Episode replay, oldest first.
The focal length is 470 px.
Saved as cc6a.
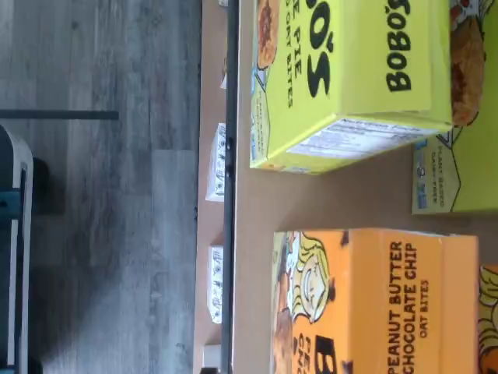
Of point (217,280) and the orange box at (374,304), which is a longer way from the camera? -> Point (217,280)
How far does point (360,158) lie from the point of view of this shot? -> 25.4 centimetres
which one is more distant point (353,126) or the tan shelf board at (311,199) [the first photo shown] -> The tan shelf board at (311,199)
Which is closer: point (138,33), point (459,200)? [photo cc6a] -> Point (459,200)
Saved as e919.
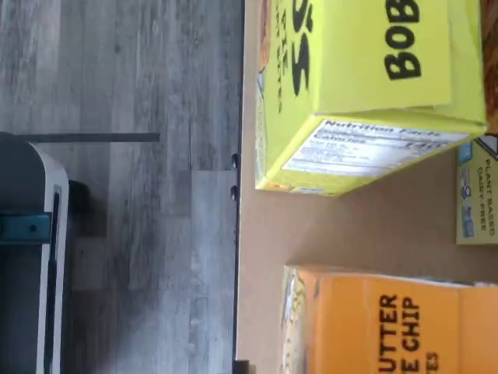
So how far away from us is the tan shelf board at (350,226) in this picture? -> 26.8 centimetres
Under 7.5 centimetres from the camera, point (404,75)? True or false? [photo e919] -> False
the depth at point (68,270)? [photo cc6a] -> 97.2 centimetres
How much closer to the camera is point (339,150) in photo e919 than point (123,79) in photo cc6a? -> 87.2 centimetres
